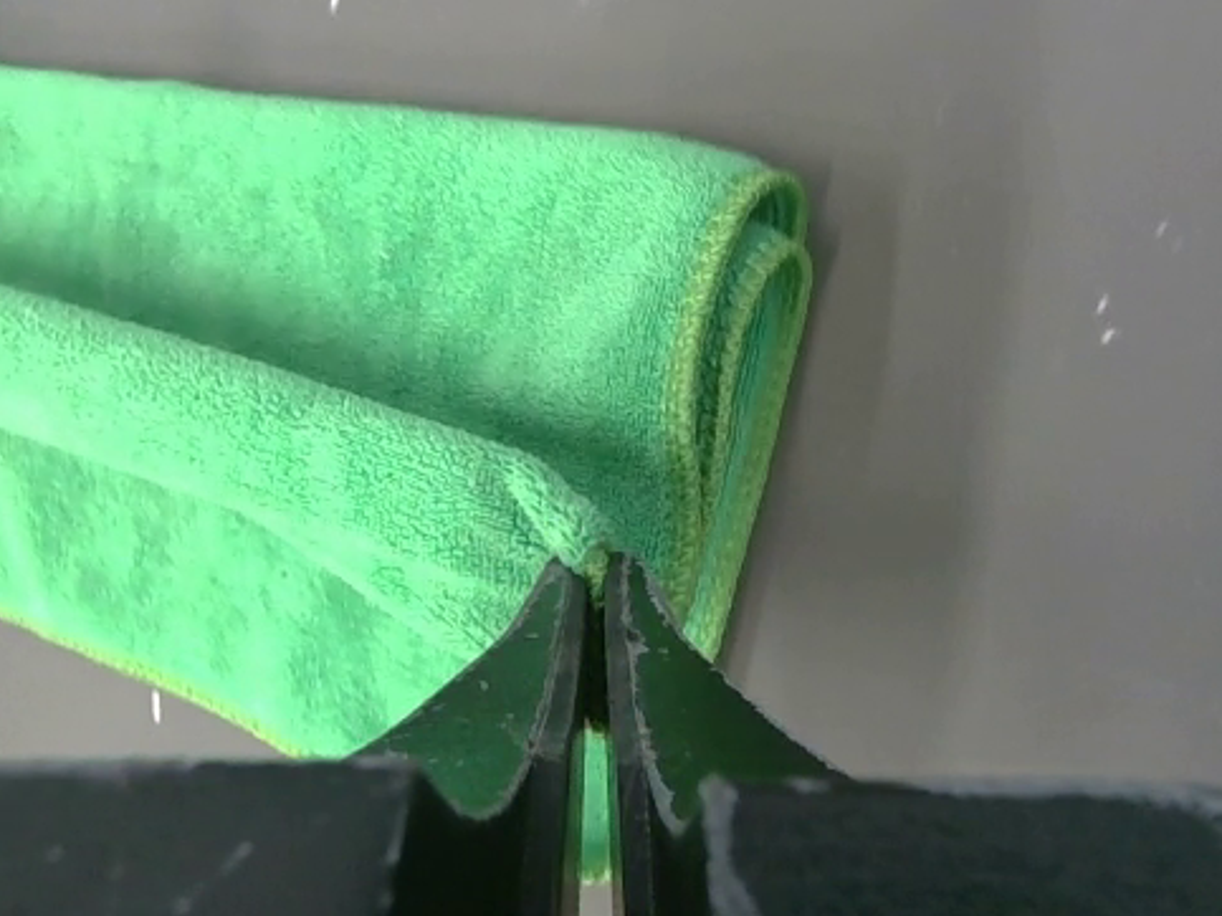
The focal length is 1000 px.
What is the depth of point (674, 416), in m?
0.17
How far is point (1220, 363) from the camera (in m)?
0.16
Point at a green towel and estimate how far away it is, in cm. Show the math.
Location: (274, 312)
Edge pixels: (248, 730), (321, 102)
Span in pixels = √((321 - 248)² + (730 - 102)²) = 632 px
Physical span ≈ 14.4 cm
Depth = focal length × physical span / span in pixels = 1000 × 14.4 / 632 = 22.8 cm
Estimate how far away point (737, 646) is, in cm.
19.5
